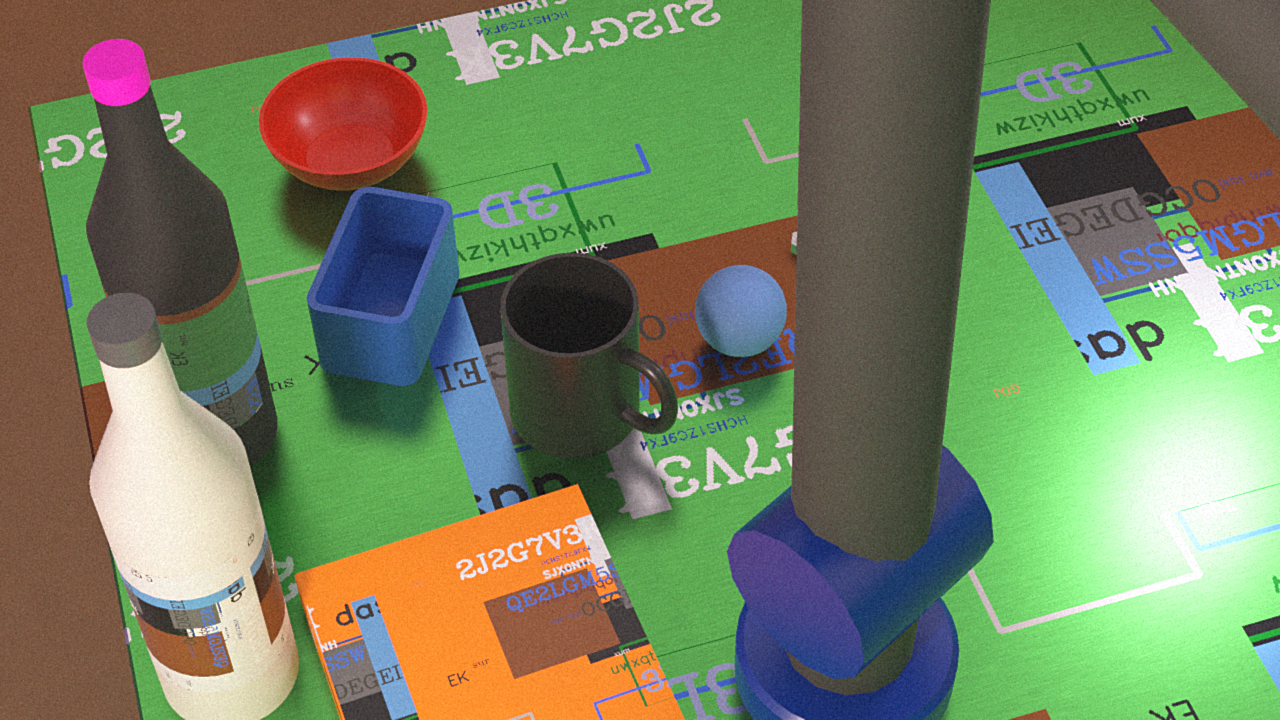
how far is the bin at (383,284) from the bottle at (186,530) in real life
Use m. -> about 0.37 metres
how far is the bowl at (344,122) from the ball at (740,311) in real life
Use m. -> about 0.34 metres
how far is the surface at (684,502) from the surface at (810,513) in real life
Use m. -> about 0.23 metres
how far is the surface at (127,286) from the surface at (539,307) in real life
Use m. -> about 0.25 metres
how far is the surface at (541,150) from the surface at (941,586) in real life
Use m. -> about 0.50 metres
